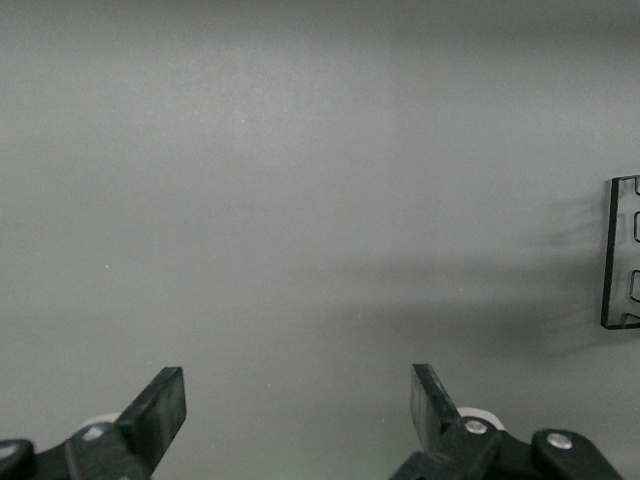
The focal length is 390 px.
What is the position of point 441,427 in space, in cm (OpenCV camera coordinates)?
(3.5, 5.4, 11.4)

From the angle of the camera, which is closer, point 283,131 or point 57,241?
point 283,131

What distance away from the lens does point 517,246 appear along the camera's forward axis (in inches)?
22.21

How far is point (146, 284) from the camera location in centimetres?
58.8

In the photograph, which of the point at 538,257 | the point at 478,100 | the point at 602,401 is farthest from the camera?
the point at 602,401

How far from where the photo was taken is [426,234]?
56.4 cm

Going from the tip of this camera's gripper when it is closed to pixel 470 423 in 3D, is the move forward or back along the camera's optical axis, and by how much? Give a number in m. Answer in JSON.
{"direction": "back", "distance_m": 0.059}

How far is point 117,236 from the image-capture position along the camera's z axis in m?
0.575

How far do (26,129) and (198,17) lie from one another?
29.4 cm

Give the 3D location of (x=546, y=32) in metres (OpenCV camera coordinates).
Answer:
(0.296, -0.281, 0.509)

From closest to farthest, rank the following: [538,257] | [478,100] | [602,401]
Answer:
1. [478,100]
2. [538,257]
3. [602,401]

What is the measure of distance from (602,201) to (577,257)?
0.086 metres

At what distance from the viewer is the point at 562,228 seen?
0.558 m

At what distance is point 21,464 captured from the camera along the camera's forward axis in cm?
9.4

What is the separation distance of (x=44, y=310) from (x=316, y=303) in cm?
42.5

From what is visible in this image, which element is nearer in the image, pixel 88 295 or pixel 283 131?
pixel 283 131

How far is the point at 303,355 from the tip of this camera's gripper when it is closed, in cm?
45.3

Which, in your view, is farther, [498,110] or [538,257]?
[538,257]

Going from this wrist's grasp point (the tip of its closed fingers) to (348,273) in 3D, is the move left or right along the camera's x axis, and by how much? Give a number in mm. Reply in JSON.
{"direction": "right", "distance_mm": 48}

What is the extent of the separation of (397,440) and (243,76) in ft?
1.982

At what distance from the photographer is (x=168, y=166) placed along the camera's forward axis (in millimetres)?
553

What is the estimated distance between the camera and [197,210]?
564 millimetres

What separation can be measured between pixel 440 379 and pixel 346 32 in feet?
1.727

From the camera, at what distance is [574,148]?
1.759ft

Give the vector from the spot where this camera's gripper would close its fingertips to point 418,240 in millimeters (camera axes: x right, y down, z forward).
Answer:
(149, -68, 401)

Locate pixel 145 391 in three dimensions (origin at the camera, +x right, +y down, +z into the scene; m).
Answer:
(-0.060, 0.050, 0.130)

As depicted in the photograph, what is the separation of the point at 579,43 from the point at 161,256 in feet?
2.140
